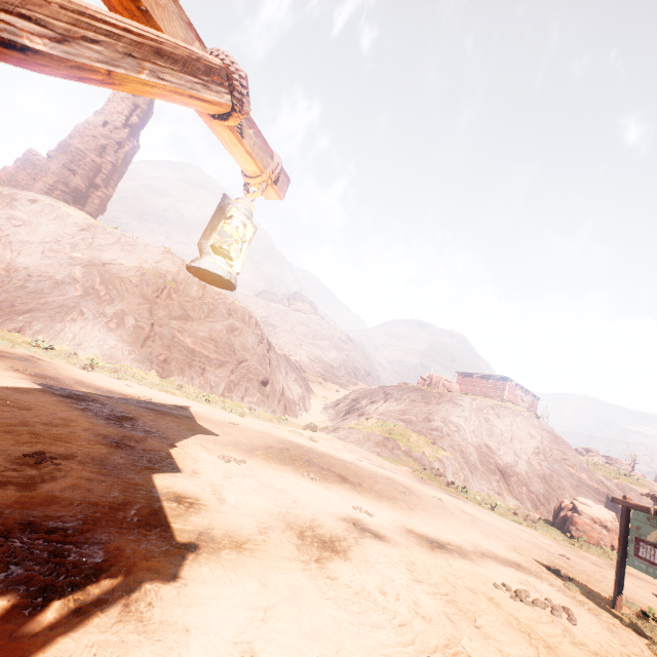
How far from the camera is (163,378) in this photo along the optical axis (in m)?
23.5

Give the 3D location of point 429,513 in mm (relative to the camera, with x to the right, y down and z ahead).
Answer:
(3285, 6020, 10672)

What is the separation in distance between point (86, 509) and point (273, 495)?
374 centimetres

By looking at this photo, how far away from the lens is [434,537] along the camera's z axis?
25.9 ft

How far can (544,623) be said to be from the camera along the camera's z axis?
16.1 feet

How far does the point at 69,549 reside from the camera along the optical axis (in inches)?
123

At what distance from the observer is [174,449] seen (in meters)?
7.88

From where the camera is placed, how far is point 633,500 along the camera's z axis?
27750 millimetres

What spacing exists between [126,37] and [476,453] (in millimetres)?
29651

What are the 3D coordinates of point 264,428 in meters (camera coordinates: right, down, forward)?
(-3.63, 5.66, 18.58)

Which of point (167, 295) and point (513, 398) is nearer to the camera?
point (167, 295)

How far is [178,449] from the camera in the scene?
7.94m

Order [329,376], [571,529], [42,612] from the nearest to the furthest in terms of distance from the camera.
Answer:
[42,612], [571,529], [329,376]

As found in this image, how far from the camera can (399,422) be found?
2886 centimetres

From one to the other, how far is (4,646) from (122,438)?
5.85 metres

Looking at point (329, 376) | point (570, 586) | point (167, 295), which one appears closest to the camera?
point (570, 586)

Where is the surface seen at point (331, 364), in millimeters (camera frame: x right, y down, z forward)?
(493, 6996, 63062)

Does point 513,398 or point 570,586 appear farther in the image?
point 513,398

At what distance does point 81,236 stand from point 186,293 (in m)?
12.6

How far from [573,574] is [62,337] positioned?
91.0ft

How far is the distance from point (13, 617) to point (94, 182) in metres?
63.1

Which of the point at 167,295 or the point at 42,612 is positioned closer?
the point at 42,612

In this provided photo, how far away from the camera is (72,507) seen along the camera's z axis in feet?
12.6
